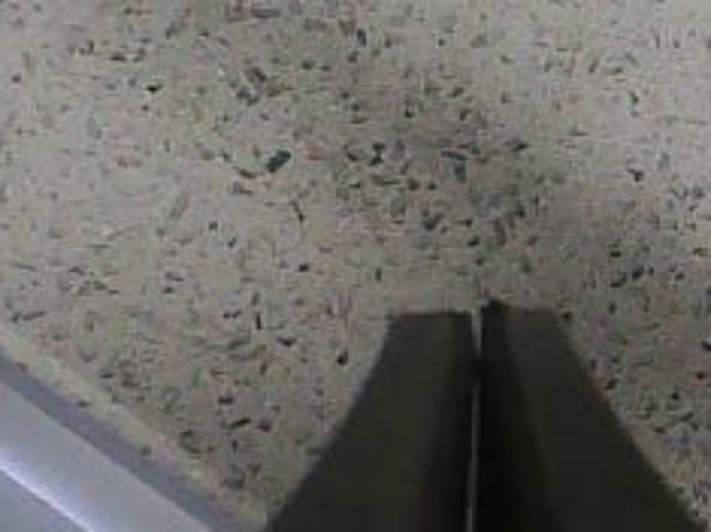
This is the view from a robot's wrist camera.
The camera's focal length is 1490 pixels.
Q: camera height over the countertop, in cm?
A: 19.8 cm.
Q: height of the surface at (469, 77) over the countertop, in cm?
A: 0.0 cm.
